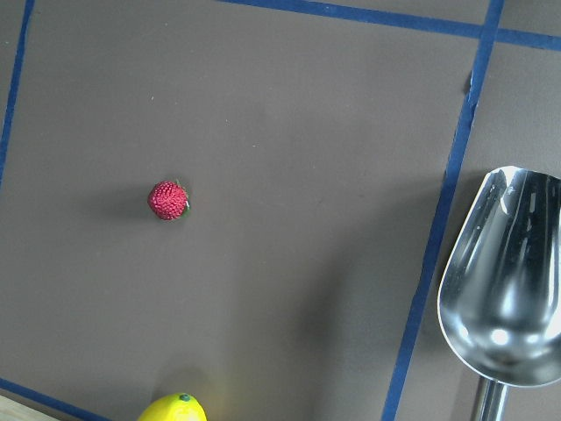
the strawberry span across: 3.1 cm
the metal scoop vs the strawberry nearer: The metal scoop
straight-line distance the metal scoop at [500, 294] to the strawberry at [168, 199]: 25.6 cm
